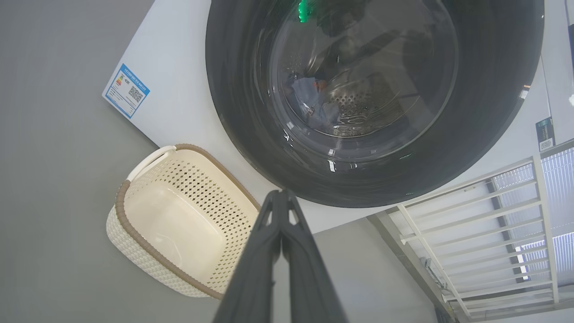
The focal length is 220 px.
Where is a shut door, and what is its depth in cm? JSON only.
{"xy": [241, 112], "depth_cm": 37.8}
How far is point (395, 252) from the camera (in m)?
1.50
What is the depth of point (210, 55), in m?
0.33
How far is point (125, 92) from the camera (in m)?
0.44
